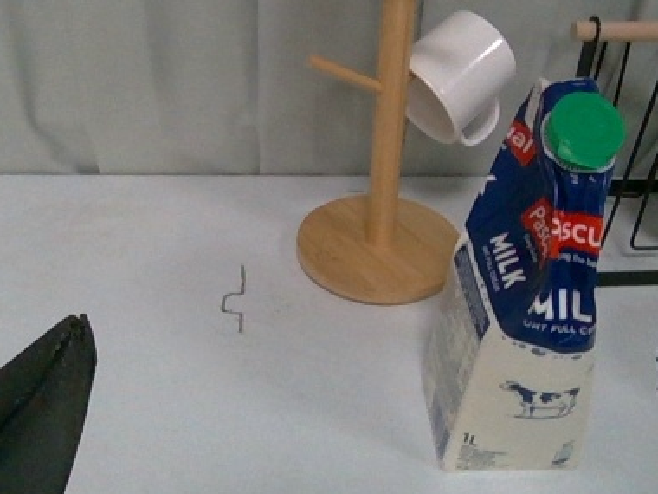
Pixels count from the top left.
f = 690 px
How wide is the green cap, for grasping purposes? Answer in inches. 1.1 inches
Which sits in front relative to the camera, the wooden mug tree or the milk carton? the milk carton
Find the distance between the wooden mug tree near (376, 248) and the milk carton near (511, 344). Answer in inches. 8.5 inches
